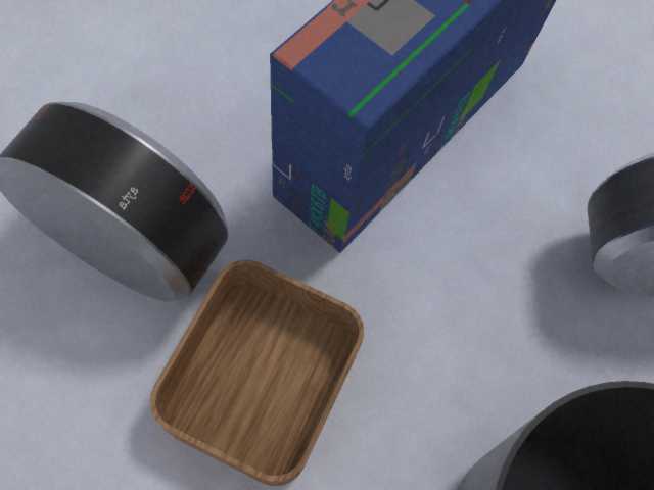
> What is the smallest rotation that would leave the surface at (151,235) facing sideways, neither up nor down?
45°
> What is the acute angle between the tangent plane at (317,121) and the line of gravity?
0°
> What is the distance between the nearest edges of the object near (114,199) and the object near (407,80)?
0.034 meters
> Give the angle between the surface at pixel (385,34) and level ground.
0°
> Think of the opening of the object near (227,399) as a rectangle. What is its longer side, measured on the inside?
0.069 meters
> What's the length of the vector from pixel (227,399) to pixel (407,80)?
0.146 meters
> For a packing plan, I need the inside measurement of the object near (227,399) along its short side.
0.059 meters
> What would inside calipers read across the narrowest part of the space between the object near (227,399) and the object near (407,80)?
0.029 meters
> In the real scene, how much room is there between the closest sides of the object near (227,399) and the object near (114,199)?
0.005 meters
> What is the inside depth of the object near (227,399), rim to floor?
0.026 meters
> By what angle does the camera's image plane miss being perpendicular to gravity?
23°
